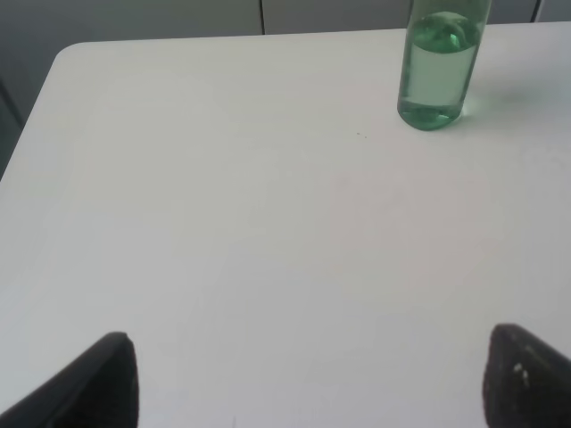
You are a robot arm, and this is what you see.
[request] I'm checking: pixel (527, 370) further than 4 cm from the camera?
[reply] yep
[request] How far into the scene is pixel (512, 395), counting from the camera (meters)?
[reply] 0.108
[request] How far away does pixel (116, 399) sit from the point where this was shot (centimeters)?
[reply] 11.0
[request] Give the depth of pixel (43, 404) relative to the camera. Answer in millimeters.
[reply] 91
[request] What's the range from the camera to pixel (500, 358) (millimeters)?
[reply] 113
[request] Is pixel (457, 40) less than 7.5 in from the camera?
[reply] nope
